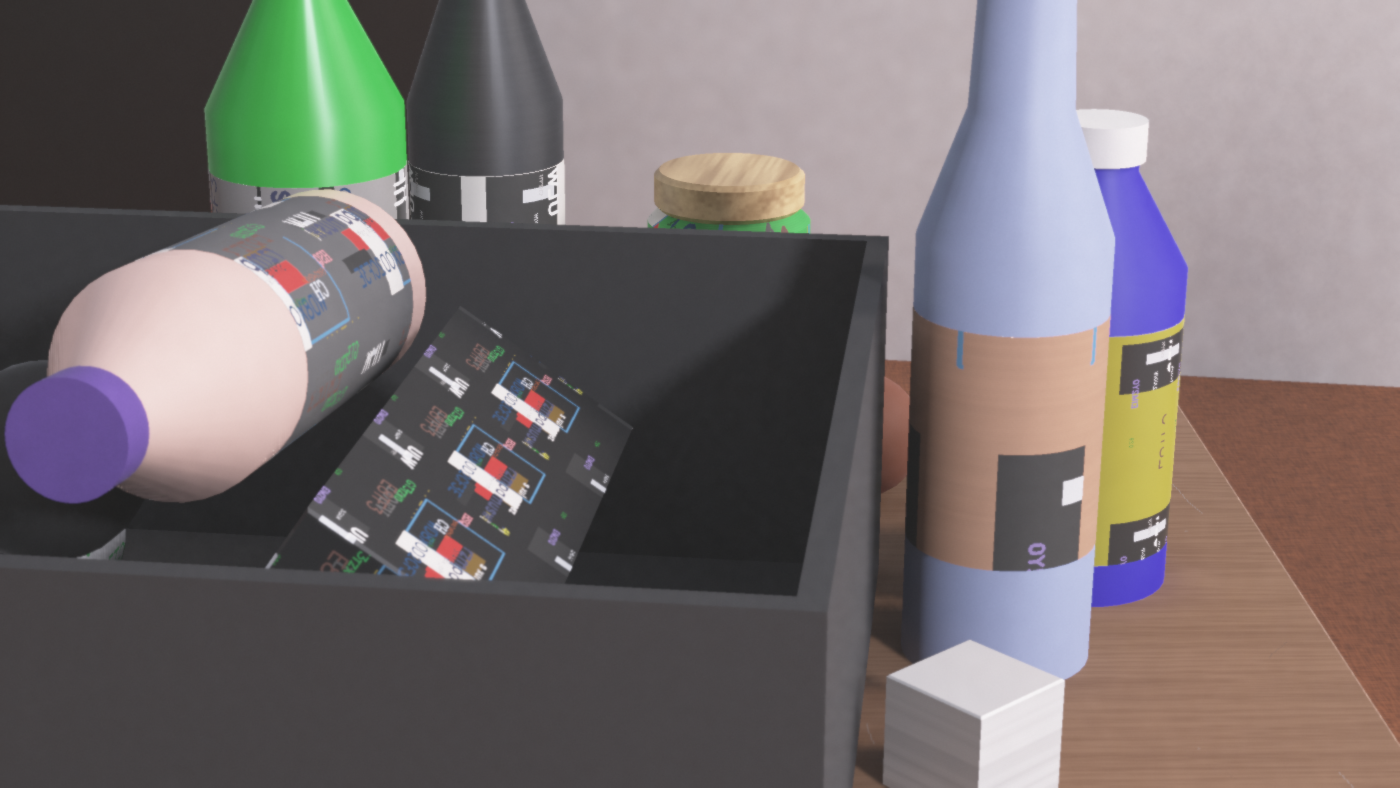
<question>Find the depth of the block at column 972, row 722. Measure in mm. Tell me briefly.</question>
<answer>Estimated at 614mm.</answer>
<question>Find the depth of the bottle at column 218, row 351. Measure in mm. Tell me briefly.</question>
<answer>Estimated at 563mm.</answer>
<question>Find the depth of point column 803, row 761. Measure in mm. Tell me briefly.</question>
<answer>Estimated at 485mm.</answer>
<question>Find the depth of point column 732, row 267. Measure in mm. Tell me briefly.</question>
<answer>Estimated at 757mm.</answer>
<question>Find the depth of point column 1224, row 377. Measure in mm. Tell me briefly.</question>
<answer>Estimated at 3711mm.</answer>
<question>Find the depth of point column 1067, row 470. Measure in mm. Tell me briefly.</question>
<answer>Estimated at 685mm.</answer>
